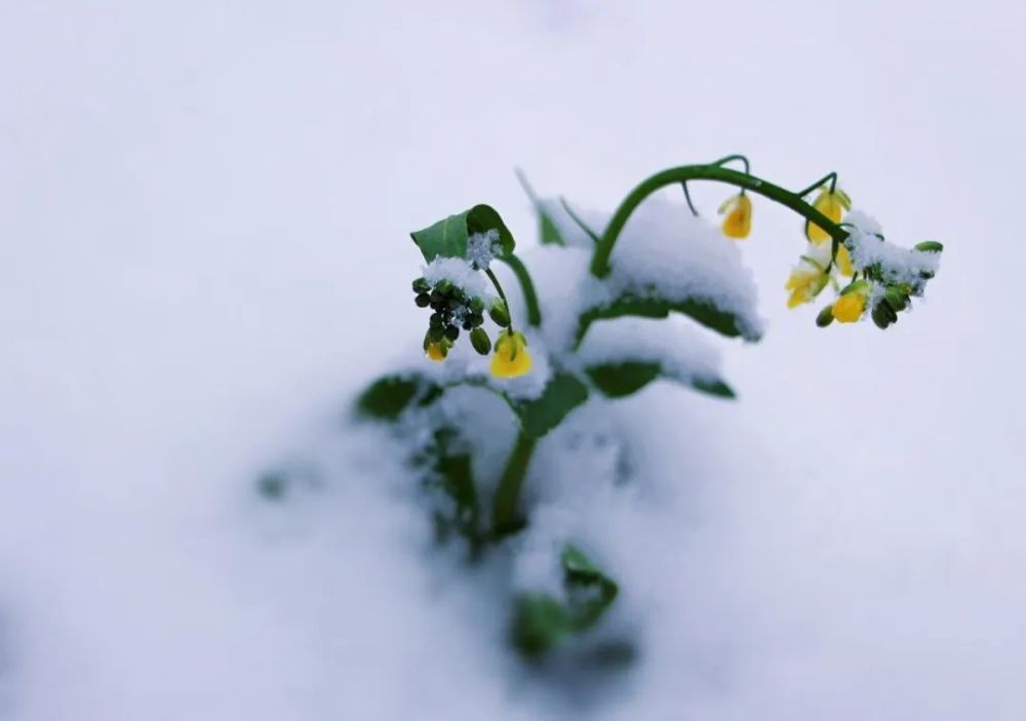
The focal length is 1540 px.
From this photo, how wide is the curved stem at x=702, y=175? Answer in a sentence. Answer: Width-wise, the curved stem at x=702, y=175 comes in at 3 mm.
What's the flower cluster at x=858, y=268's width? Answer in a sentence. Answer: The real-world width of the flower cluster at x=858, y=268 is close to 26 mm.
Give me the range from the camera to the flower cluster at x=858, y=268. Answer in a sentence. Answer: In this image, the depth of the flower cluster at x=858, y=268 is roughly 322 mm.
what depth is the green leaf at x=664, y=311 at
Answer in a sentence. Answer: The distance between the lens and the green leaf at x=664, y=311 is 364 mm.
